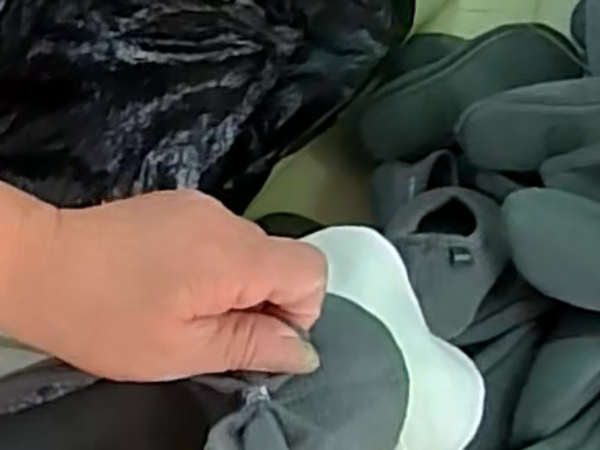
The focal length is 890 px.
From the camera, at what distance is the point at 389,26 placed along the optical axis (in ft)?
2.53

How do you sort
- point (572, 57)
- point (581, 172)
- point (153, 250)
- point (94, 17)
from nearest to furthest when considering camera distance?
point (153, 250) < point (94, 17) < point (581, 172) < point (572, 57)

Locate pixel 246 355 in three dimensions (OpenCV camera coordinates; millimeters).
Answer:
(-21, 50, 340)

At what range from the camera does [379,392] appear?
0.36 m

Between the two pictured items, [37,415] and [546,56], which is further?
[546,56]

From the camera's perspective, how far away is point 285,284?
1.097 feet

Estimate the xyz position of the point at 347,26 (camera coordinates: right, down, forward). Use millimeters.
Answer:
(41, -171, 771)

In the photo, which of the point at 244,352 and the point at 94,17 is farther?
the point at 94,17

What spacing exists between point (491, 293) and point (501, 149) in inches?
5.59

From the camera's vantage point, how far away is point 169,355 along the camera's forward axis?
323mm

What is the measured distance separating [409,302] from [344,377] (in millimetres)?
105

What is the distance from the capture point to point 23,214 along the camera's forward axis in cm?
32.3

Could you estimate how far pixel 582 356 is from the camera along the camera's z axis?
639 millimetres

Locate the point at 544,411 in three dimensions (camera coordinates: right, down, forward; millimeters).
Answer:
(172, 131, 619)

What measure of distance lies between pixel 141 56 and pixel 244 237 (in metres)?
0.34

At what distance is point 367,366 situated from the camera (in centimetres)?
36.4

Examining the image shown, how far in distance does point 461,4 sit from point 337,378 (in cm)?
64.9

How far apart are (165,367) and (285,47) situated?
33.7 cm

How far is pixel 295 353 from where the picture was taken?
34.7 cm

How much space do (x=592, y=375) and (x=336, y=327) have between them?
1.086 feet

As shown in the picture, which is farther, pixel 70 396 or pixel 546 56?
pixel 546 56

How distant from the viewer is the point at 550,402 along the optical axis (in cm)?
62.1

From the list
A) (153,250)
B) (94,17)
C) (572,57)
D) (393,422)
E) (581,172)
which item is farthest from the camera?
(572,57)
